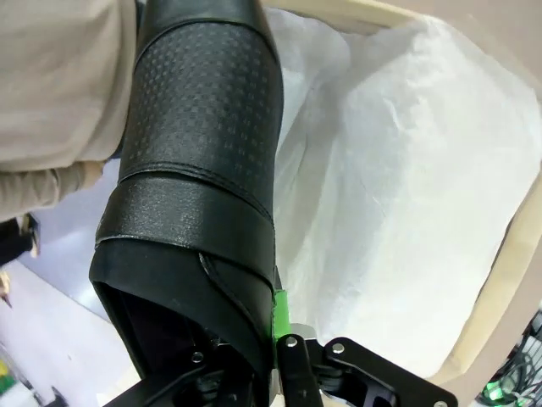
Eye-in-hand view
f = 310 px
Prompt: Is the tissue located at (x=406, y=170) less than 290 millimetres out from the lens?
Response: yes

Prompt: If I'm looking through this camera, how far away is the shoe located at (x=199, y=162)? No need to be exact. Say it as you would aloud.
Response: ninety-seven millimetres

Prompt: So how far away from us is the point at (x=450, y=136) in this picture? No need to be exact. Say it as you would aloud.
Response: one hundred ninety-two millimetres

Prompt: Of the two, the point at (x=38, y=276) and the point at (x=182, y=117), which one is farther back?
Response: the point at (x=38, y=276)

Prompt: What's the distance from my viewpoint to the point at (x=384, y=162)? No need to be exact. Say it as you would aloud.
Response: one hundred ninety-four millimetres

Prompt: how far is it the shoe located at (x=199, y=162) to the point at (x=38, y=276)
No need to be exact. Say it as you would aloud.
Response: two thousand nine hundred one millimetres

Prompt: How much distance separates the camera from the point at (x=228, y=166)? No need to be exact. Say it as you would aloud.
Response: one hundred one millimetres

